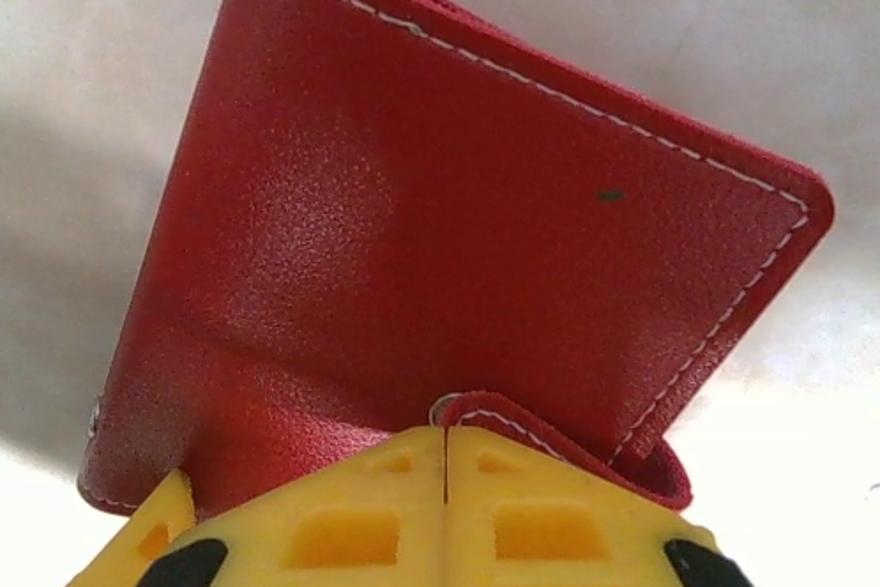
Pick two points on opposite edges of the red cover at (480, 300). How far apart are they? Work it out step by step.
Physical size ~ 7.5 cm
Endpoints: (163, 203), (708, 371)
Size in the image = sqrt((708 - 163)**2 + (371 - 203)**2) = 570 px
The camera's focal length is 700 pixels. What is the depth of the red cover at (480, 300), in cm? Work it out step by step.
Depth = focal length * physical size / size in the image = 700 * 7.5 / 570 = 9.2 cm
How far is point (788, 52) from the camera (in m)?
0.086
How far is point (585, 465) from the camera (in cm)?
9.2
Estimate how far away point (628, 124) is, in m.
0.077
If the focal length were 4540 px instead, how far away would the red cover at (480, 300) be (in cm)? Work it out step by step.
Depth = focal length * physical size / size in the image = 4540 * 7.5 / 570 = 59.7 cm
